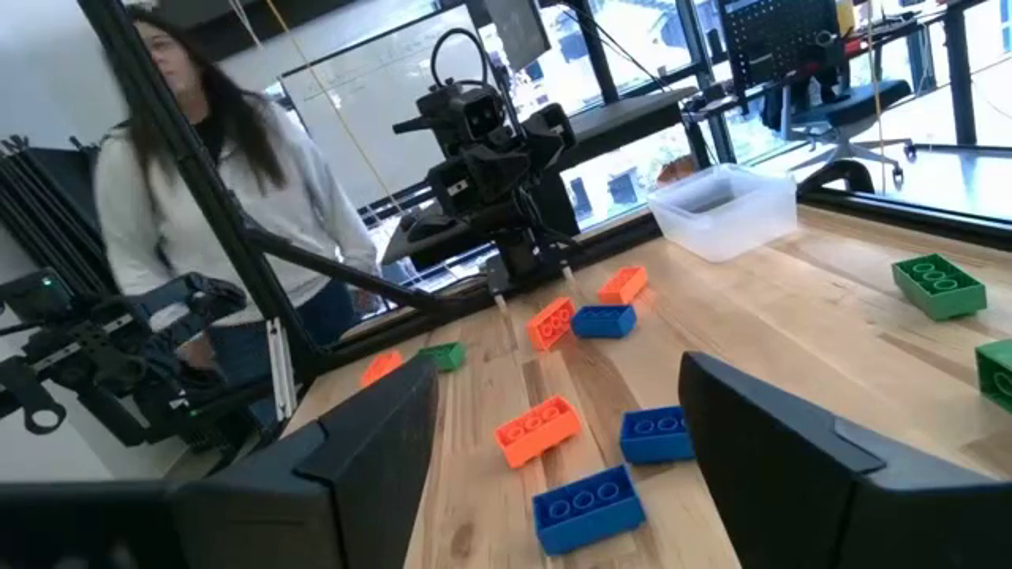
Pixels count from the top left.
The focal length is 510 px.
Looking from the camera, should the label 'the green block at pixel x=943, y=291 is on the right of the blue block at pixel x=589, y=511' be rejected?
A. yes B. no
Answer:
B. no
Is pulling the blue block at pixel x=589, y=511 to the left in the photo a way to move it away from the green block at pixel x=943, y=291?
A. yes B. no
Answer:
A. yes
